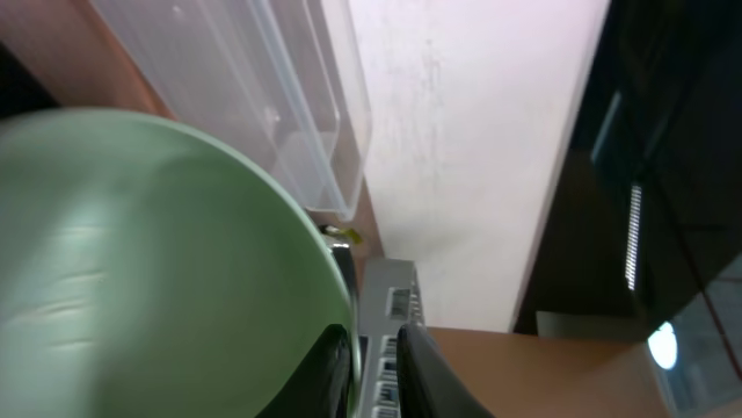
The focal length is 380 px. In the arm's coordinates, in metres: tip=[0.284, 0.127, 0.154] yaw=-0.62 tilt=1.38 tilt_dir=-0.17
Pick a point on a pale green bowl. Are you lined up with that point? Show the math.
Pale green bowl: at (174, 292)
Where the gripper would land if lowered vertically: (24, 311)
Offset right in the image: about 0.028 m
Offset up in the image: about 0.002 m
Image right, in the arm's axes = (cos(yaw), sin(yaw)) = (cos(-0.62), sin(-0.62)) = (0.814, -0.581)
Image up, in the arm's axes = (-sin(yaw), cos(yaw)) = (0.581, 0.814)
Move = offset right * image right + offset up * image up = 0.028 * (0.814, -0.581) + 0.002 * (0.581, 0.814) = (0.024, -0.015) m
Goal = tip + move = (0.284, 0.127) + (0.024, -0.015) = (0.308, 0.112) m
Distance to move = sqrt(0.024^2 + (-0.015)^2) = 0.028 m
Lined up (within 0.02 m)? 0.028 >= 0.02, so no
